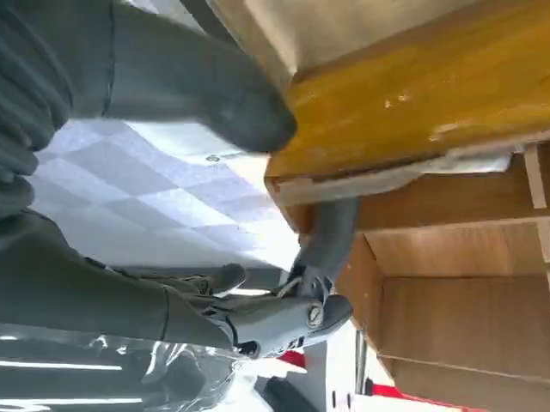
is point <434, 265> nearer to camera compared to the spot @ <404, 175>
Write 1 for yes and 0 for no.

0

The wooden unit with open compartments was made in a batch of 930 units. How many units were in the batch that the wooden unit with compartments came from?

930 units

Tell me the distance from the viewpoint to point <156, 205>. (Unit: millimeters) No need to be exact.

2380 millimetres

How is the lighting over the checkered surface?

Very bright, overexposed in places

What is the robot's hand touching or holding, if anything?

It seems to be gripping the edge of a wooden piece

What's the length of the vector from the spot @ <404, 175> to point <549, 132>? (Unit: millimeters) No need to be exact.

43 millimetres

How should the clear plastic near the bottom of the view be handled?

Move it gently and keep it from snagging on the robot's fingers.

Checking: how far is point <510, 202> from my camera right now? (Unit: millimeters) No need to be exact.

127 millimetres

